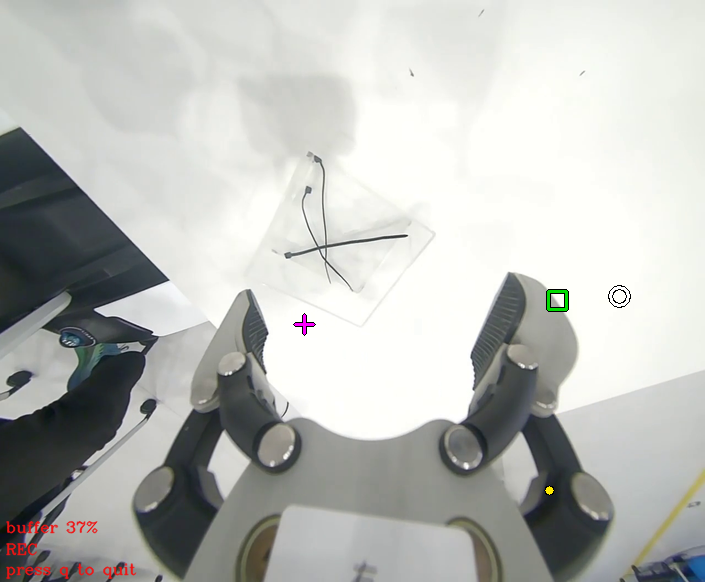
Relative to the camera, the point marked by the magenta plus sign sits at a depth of 24 cm.
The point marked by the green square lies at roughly 25 cm from the camera.
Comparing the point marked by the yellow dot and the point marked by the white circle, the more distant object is the point marked by the white circle.
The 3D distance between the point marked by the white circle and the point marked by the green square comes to 6 cm.
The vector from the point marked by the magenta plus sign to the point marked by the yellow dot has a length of 21 cm.
